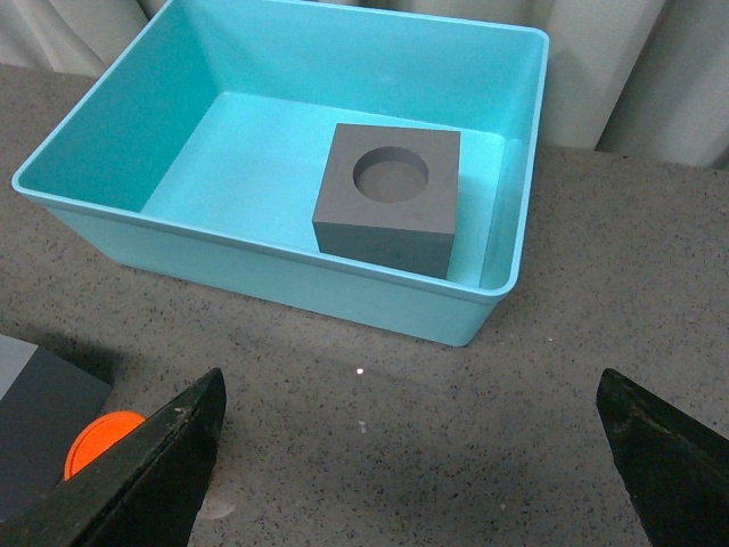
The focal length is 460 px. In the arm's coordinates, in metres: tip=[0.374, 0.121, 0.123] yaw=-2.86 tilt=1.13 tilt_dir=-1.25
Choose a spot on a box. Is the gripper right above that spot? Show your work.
Box: pixel (286, 275)
Where the gripper would land: (401, 512)
Offset right in the picture ≈ -0.069 m
Offset up in the picture ≈ 0.127 m
Picture right, in the arm's axes = (cos(yaw), sin(yaw)) = (cos(-2.86), sin(-2.86)) = (-0.961, -0.278)
Picture up, in the arm's axes = (-sin(yaw), cos(yaw)) = (0.278, -0.961)
Move = offset right · picture right + offset up · picture up = -0.069 · (-0.961, -0.278) + 0.127 · (0.278, -0.961) = (0.102, -0.103) m
Target = tip + move = (0.374, 0.121) + (0.102, -0.103) = (0.476, 0.018) m
Distance to move = √(0.102² + (-0.103)²) = 0.145 m
Lined up (within 0.02 m)? 0.145 ≥ 0.02, so no
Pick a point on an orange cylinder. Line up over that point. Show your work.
Orange cylinder: pixel (97, 438)
Where the gripper would land: (401, 512)
Offset right in the picture ≈ -0.153 m
Offset up in the picture ≈ 0.024 m
Picture right, in the arm's axes = (cos(yaw), sin(yaw)) = (cos(-2.86), sin(-2.86)) = (-0.961, -0.278)
Picture up, in the arm's axes = (-sin(yaw), cos(yaw)) = (0.278, -0.961)
Move = offset right · picture right + offset up · picture up = -0.153 · (-0.961, -0.278) + 0.024 · (0.278, -0.961) = (0.154, 0.019) m
Target = tip + move = (0.374, 0.121) + (0.154, 0.019) = (0.528, 0.140) m
Distance to move = √(0.154² + 0.019²) = 0.155 m
Already lined up (within 0.02 m)? 0.155 ≥ 0.02, so no
